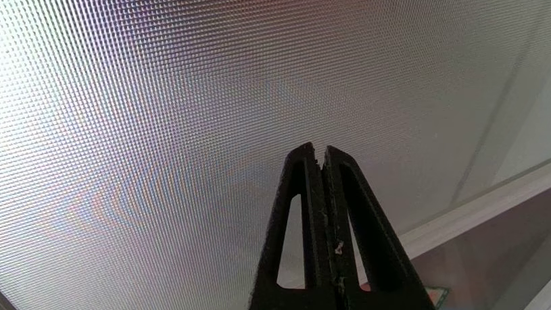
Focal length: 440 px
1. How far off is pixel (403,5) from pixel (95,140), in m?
0.129 m.
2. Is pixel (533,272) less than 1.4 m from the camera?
Yes.
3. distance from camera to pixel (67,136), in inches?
5.9 in.
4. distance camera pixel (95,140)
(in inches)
6.1 in.
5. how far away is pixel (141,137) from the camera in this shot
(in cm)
16.1 cm.
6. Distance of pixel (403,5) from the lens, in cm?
17.7 cm.
